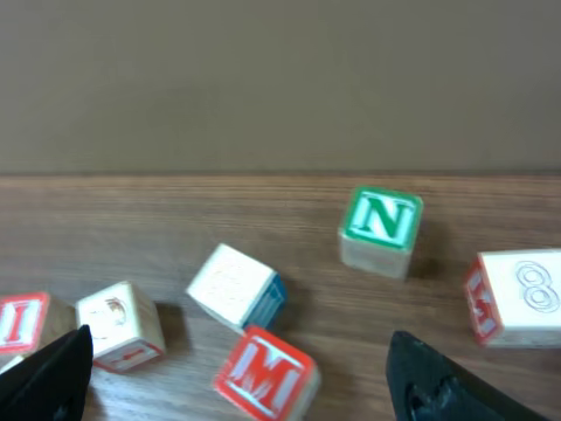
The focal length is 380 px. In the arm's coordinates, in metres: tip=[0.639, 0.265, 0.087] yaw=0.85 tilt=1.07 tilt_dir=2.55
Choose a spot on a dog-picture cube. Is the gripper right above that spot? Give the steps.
Dog-picture cube: pixel (117, 310)
Where the gripper would land: (275, 392)
Gap right in the picture: about -0.073 m
Gap up in the picture: about 0.038 m
Picture right, in the arm's axes = (cos(yaw), sin(yaw)) = (cos(0.85), sin(0.85)) = (0.660, 0.751)
Picture up, in the arm's axes = (-sin(yaw), cos(yaw)) = (-0.751, 0.660)
Move = gap right * picture right + gap up * picture up = -0.073 * (0.660, 0.751) + 0.038 * (-0.751, 0.660) = (-0.077, -0.030) m
New position = tip + move = (0.639, 0.265) + (-0.077, -0.030) = (0.562, 0.235) m
Distance to move = sqrt((-0.077)^2 + (-0.030)^2) = 0.083 m
Lined up (within 0.02 m)? 0.083 >= 0.02, so no
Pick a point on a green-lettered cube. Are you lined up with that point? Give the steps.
Green-lettered cube: pixel (379, 227)
Where the gripper would land: (275, 392)
Gap right in the picture: about 0.050 m
Gap up in the picture: about 0.065 m
Picture right, in the arm's axes = (cos(yaw), sin(yaw)) = (cos(0.85), sin(0.85)) = (0.660, 0.751)
Picture up, in the arm's axes = (-sin(yaw), cos(yaw)) = (-0.751, 0.660)
Move = gap right * picture right + gap up * picture up = 0.050 * (0.660, 0.751) + 0.065 * (-0.751, 0.660) = (-0.016, 0.080) m
New position = tip + move = (0.639, 0.265) + (-0.016, 0.080) = (0.623, 0.345) m
Distance to move = sqrt((-0.016)^2 + 0.080^2) = 0.082 m
Lined up (within 0.02 m)? 0.082 >= 0.02, so no
